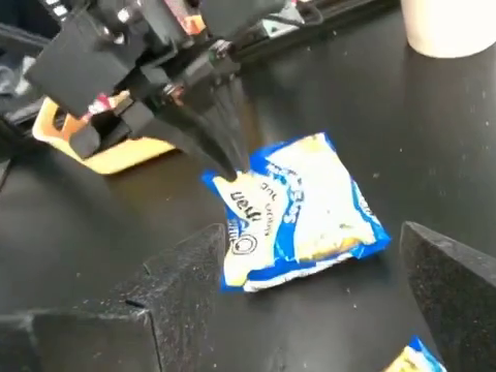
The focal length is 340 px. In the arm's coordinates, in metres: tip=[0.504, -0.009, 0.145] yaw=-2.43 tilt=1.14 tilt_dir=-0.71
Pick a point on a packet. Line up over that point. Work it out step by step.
Packet: at (304, 225)
Going straight down, the gripper lands at: (372, 361)
Offset right in the picture ~ -0.029 m
Offset up in the picture ~ 0.078 m
Picture right, in the arm's axes = (cos(yaw), sin(yaw)) = (cos(-2.43), sin(-2.43)) = (-0.757, -0.653)
Picture up, in the arm's axes = (-sin(yaw), cos(yaw)) = (0.653, -0.757)
Move = offset right * picture right + offset up * picture up = -0.029 * (-0.757, -0.653) + 0.078 * (0.653, -0.757) = (0.073, -0.040) m
Goal = tip + move = (0.504, -0.009) + (0.073, -0.040) = (0.577, -0.049) m
Distance to move = sqrt(0.073**2 + (-0.040)**2) = 0.083 m
Lined up already (within 0.02 m)? 0.083 >= 0.02, so no
